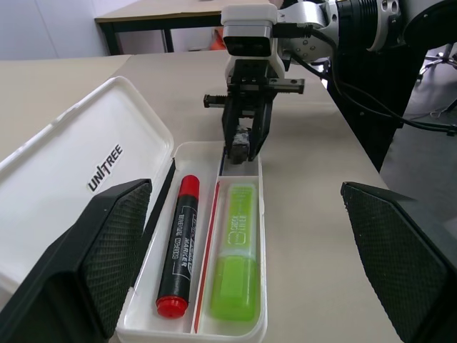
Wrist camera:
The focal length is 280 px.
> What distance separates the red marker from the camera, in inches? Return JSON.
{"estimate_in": 6.2}
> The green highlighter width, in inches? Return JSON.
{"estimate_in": 0.9}
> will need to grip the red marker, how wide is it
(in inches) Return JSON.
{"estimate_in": 0.7}
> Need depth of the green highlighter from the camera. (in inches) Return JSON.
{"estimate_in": 6.6}
